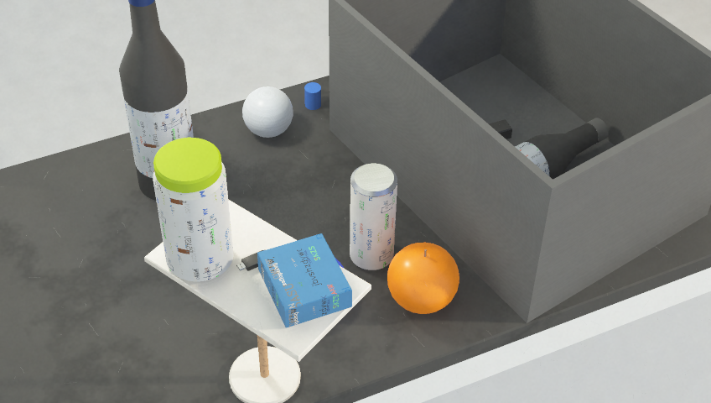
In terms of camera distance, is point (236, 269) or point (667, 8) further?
point (667, 8)

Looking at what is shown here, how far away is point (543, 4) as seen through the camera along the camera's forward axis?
1.546 m

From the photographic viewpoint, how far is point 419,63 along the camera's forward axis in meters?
1.580

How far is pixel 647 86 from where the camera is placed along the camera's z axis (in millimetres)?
1442

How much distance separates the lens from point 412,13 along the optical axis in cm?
150.7

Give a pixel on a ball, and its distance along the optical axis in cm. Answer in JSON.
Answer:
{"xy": [267, 112], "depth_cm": 150.6}

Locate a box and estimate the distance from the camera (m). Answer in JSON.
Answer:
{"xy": [304, 280], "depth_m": 1.111}

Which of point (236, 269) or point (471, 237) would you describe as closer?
point (236, 269)

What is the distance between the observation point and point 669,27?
1371mm

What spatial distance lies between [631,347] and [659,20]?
0.584m

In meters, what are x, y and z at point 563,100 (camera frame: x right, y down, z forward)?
(0.285, -0.138, 1.598)

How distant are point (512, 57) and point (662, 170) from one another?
1.322 ft

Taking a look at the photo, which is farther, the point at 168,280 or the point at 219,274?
the point at 168,280

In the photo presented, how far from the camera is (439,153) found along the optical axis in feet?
4.412

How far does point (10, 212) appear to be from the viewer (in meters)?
1.454

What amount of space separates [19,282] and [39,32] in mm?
1890

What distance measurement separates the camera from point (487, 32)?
5.346 ft

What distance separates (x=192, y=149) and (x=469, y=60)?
0.669m

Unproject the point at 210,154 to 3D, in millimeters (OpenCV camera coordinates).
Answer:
(-132, -43, 1067)
